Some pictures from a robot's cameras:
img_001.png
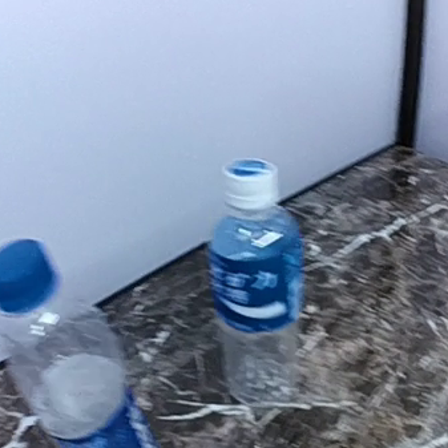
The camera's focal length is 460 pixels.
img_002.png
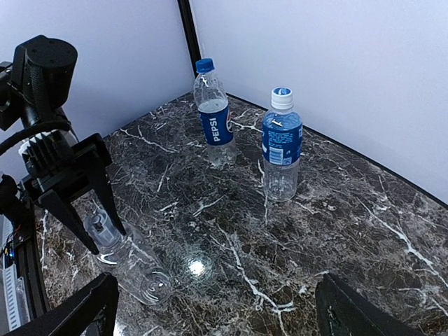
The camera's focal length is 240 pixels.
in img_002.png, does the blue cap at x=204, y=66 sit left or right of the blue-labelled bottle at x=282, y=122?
left
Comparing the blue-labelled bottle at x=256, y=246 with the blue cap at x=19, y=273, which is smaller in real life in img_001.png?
blue cap
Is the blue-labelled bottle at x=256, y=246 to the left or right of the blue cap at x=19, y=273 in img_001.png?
right
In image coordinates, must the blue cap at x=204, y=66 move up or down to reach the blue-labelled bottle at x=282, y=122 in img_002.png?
down
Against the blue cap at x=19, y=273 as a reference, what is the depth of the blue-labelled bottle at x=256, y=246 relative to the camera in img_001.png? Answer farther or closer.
farther
